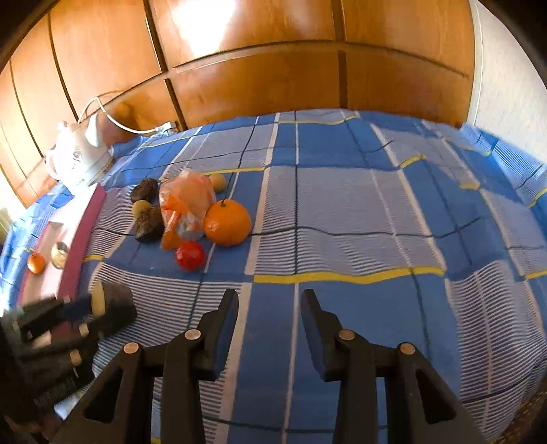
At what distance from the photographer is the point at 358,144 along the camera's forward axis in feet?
0.897

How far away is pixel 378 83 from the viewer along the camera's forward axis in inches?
12.69

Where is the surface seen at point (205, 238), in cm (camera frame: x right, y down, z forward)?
(-6.3, 0.0, 19.9)

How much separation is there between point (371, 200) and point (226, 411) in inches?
8.88

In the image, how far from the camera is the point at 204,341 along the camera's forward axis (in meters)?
0.073

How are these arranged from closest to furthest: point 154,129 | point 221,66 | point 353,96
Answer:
point 221,66 → point 353,96 → point 154,129

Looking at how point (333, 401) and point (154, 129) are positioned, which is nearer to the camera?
point (333, 401)

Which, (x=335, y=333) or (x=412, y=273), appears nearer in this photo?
(x=335, y=333)

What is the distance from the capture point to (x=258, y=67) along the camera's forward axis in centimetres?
33.2

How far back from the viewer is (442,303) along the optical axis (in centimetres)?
11.4

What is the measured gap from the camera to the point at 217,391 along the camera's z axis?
0.352 ft

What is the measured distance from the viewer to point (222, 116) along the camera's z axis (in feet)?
1.409

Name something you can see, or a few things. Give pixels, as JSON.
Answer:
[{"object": "small orange fruit", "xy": [36, 262]}]

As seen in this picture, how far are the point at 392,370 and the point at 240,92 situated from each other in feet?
1.660

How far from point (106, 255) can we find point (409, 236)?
325 millimetres

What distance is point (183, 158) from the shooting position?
322 millimetres

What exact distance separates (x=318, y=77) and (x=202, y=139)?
277 mm

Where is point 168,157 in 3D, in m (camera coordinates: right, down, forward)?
(-0.188, -0.150, 0.338)
